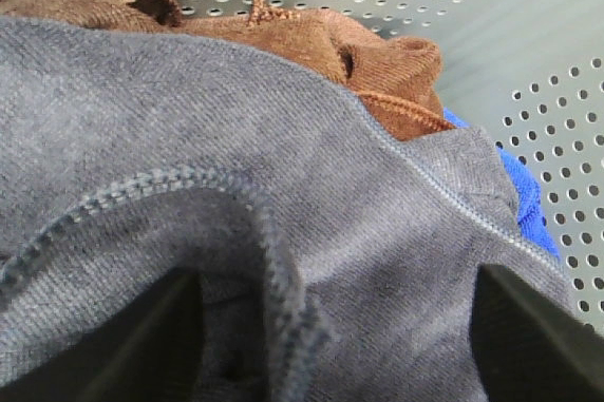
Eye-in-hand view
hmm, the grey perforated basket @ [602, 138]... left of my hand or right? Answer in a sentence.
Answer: For alignment with the grey perforated basket @ [602, 138], the direction of travel is right.
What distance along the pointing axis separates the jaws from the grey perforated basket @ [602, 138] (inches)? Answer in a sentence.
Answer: Counting only the direction the gripper points, the grey perforated basket @ [602, 138] is ahead of the jaw tips by 4.4in.
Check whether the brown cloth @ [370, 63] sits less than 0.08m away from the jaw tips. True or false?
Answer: false
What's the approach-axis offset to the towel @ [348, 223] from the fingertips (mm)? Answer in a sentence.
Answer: Depth-wise, along the approach, the towel @ [348, 223] lies in front of the fingers by 61mm.
